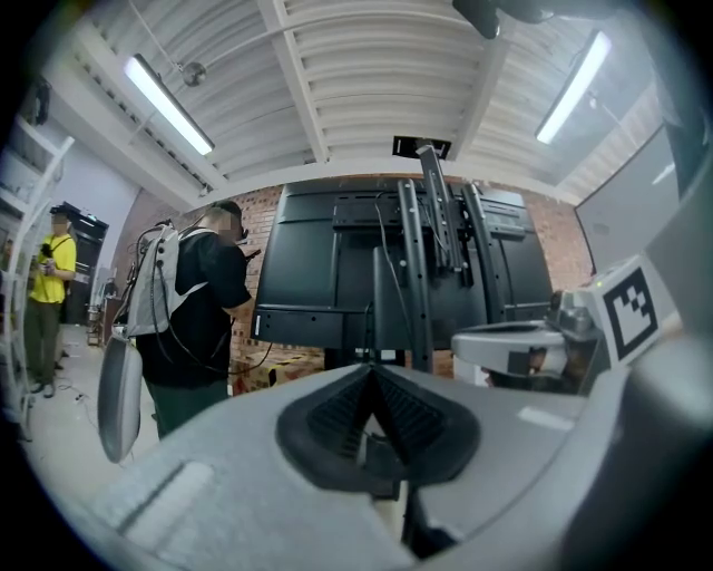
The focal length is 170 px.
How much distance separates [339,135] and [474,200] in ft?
5.501

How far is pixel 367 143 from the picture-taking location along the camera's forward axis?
1465 mm

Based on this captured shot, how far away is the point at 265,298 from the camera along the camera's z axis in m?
0.497

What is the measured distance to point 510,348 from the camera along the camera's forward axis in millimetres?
97

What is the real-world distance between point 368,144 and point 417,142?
4.305 ft

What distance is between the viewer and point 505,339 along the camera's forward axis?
10.3 centimetres

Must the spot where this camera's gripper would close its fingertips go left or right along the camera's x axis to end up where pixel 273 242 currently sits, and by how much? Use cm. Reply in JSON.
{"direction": "left", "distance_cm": 33.0}

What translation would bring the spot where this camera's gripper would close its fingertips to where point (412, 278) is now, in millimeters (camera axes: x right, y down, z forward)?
(108, -67, 266)

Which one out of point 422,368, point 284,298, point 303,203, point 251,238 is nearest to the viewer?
point 422,368

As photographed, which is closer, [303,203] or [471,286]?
[471,286]

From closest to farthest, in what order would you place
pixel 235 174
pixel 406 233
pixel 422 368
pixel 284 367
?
pixel 422 368 < pixel 406 233 < pixel 284 367 < pixel 235 174

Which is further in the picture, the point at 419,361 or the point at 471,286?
the point at 471,286

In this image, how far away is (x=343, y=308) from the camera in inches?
18.45

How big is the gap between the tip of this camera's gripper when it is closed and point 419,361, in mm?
267

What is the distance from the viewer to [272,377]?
71.2 centimetres

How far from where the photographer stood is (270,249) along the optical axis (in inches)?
21.80

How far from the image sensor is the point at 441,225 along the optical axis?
0.447m

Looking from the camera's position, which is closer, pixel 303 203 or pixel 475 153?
pixel 303 203

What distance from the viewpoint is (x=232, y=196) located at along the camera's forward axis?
5.133 feet

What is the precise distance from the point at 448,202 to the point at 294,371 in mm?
933

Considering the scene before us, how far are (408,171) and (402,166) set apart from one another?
0.090m

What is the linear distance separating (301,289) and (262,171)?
2.195 m

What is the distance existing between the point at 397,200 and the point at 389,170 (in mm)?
1322

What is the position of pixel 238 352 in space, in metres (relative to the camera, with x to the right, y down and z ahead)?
(-1.003, 0.562, 1.133)

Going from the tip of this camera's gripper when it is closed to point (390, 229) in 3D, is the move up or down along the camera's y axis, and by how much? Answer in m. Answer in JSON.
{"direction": "up", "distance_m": 0.212}

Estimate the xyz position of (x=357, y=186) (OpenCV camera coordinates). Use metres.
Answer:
(-0.021, -0.391, 0.618)

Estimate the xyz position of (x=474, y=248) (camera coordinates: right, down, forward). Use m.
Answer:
(0.359, -0.116, 0.476)
